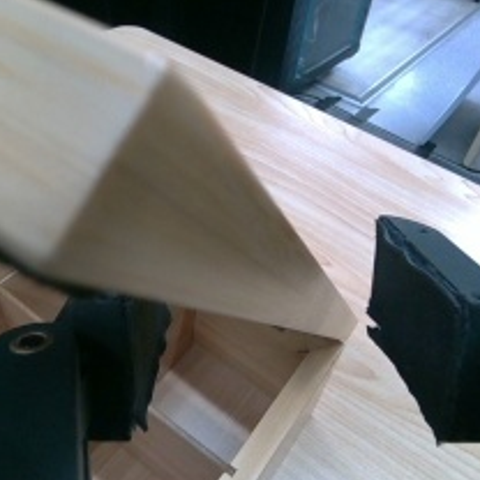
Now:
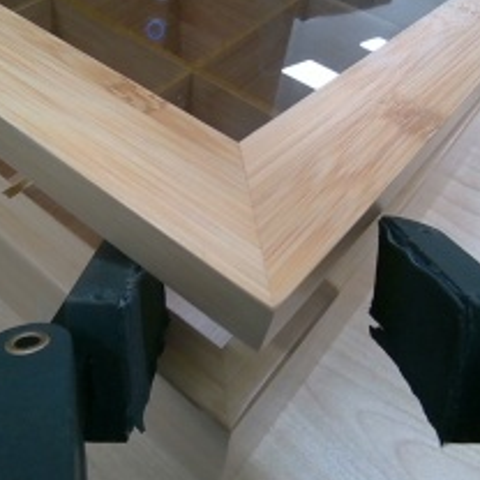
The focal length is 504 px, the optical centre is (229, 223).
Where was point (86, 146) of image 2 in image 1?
out of view
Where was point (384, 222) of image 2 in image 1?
on the gripper
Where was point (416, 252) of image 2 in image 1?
on the gripper
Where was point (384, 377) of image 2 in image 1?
out of view
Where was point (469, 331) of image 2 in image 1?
on the gripper
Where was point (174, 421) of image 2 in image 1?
out of view
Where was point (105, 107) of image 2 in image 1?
out of view
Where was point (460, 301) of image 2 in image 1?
on the gripper
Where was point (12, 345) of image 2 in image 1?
on the gripper
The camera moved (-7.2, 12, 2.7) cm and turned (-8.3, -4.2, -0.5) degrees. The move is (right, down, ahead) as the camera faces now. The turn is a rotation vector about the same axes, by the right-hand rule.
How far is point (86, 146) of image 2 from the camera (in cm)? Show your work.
In image 1: out of view, so can't triangulate
Depth ~ 8.3 cm
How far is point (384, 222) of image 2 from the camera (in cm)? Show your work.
In image 1: it moves with the camera, so can't triangulate
Depth ~ 9.3 cm
